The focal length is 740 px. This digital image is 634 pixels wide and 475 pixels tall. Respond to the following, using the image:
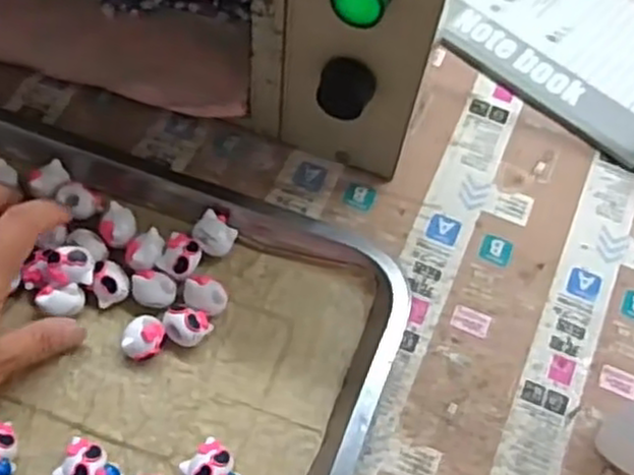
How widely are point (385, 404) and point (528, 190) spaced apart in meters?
0.186

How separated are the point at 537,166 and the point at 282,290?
0.201m

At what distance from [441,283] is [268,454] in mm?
156

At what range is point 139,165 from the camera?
0.491 m

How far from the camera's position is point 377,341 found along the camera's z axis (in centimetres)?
42.7

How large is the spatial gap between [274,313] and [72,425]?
0.133 metres

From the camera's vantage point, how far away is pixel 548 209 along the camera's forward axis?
19.88 inches

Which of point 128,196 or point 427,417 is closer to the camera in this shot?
point 427,417

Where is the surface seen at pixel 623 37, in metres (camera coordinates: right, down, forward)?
(0.224, -0.143, 0.577)

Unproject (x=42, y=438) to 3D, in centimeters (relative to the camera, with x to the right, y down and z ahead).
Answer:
(-15.2, 11.1, 39.2)

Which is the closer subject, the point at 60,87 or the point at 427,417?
the point at 427,417

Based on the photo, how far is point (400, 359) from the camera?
1.450 feet

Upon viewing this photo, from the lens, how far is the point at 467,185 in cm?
50.9

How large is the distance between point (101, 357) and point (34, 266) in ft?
0.213

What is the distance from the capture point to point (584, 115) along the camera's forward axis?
1.761 ft

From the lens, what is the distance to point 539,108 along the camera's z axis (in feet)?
1.788

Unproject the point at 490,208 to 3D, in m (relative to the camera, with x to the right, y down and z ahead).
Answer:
(0.114, -0.017, 0.501)

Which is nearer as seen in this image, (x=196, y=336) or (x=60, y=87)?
(x=196, y=336)

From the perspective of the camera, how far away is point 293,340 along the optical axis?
439mm

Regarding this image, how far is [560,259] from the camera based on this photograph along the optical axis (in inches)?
19.17

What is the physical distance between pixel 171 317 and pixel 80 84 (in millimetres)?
196
